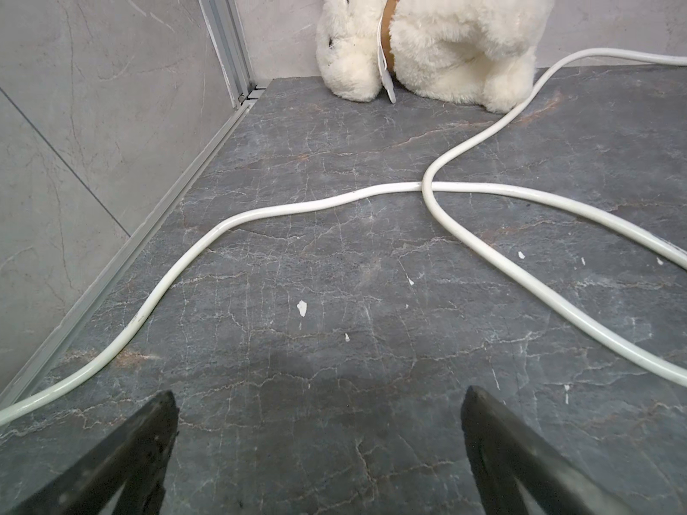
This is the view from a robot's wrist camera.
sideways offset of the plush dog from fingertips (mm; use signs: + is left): -106
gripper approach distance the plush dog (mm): 251
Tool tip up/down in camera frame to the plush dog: up
